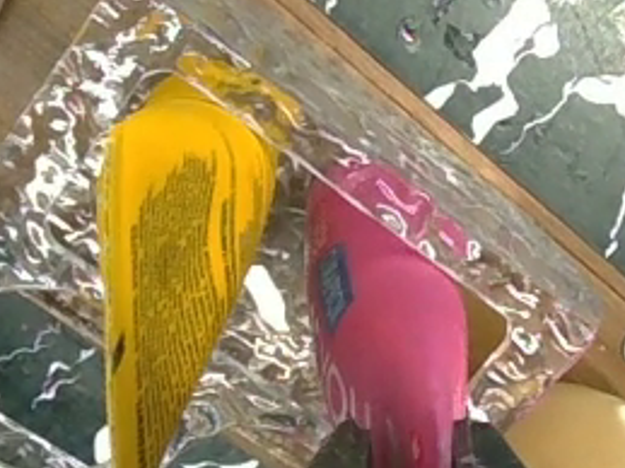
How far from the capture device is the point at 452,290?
163mm

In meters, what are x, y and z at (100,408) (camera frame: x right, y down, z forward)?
(-0.060, 0.051, 0.306)

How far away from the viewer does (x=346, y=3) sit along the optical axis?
0.27 metres

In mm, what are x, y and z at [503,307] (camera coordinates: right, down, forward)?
(33, 13, 180)

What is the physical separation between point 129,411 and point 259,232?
2.32 inches

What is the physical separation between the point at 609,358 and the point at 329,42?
0.360 feet

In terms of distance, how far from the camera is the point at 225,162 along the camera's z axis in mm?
143

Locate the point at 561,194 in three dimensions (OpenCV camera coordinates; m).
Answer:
(0.070, -0.011, 0.288)

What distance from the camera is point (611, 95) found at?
280mm

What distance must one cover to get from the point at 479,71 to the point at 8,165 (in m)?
0.14

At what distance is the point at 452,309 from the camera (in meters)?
0.16

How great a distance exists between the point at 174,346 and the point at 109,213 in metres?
0.02

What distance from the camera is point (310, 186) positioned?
18.3 cm

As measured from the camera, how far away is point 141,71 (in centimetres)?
17.0

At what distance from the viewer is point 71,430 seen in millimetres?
308

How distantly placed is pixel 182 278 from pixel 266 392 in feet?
0.22

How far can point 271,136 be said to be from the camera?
0.17 meters
